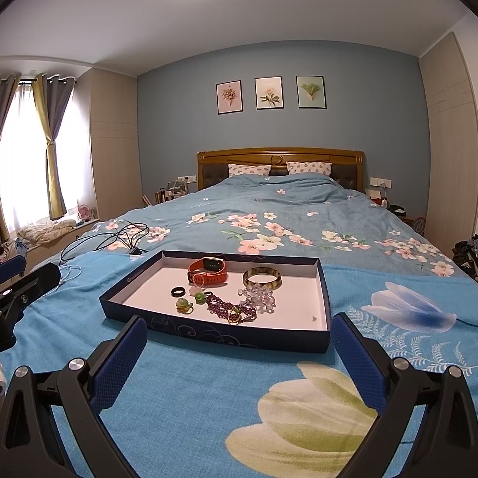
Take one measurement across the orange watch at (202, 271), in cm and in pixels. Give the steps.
Actual size ≈ 6.9 cm
Edge pixels: (187, 274), (225, 267)
Apparent size = √((225 − 187)² + (274 − 267)²) = 39 px
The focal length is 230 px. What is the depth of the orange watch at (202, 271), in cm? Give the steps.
Depth = focal length × actual size ÷ apparent size = 230 × 6.9 ÷ 39 = 40.7 cm
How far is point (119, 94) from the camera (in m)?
2.039
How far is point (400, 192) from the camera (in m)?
1.907
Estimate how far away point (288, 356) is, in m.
0.215
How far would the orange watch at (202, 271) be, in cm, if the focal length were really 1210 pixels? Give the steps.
Depth = focal length × actual size ÷ apparent size = 1210 × 6.9 ÷ 39 = 214.1 cm
